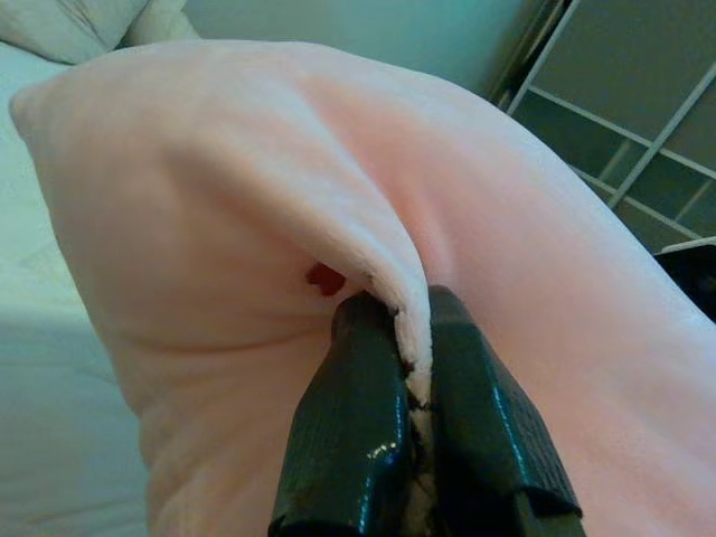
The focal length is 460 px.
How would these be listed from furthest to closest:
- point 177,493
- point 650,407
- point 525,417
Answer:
point 177,493 > point 650,407 > point 525,417

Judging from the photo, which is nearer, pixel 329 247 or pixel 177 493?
pixel 329 247

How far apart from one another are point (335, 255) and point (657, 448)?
7.6 centimetres

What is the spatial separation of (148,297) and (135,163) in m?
0.033

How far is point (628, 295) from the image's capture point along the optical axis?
10.7 cm

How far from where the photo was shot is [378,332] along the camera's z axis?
6.9 centimetres

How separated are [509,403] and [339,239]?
36 mm

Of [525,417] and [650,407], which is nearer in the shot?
[525,417]

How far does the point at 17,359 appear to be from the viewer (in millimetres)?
335

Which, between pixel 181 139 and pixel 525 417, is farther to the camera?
pixel 181 139

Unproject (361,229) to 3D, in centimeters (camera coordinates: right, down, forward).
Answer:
(-0.1, -0.7, 7.9)

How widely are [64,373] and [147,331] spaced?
0.941 ft

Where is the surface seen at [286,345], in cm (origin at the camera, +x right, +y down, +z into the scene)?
(-1.8, 1.8, 10.8)

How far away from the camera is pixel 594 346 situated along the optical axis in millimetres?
103

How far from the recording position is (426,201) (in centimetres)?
10.3

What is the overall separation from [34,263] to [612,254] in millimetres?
473

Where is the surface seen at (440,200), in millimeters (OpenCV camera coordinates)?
(17, -16, 103)

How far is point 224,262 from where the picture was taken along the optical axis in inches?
3.96

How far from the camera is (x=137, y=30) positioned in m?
0.973

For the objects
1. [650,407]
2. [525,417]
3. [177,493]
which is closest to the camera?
[525,417]

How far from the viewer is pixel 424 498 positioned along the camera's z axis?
0.063 metres

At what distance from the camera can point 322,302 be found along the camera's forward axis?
0.307ft
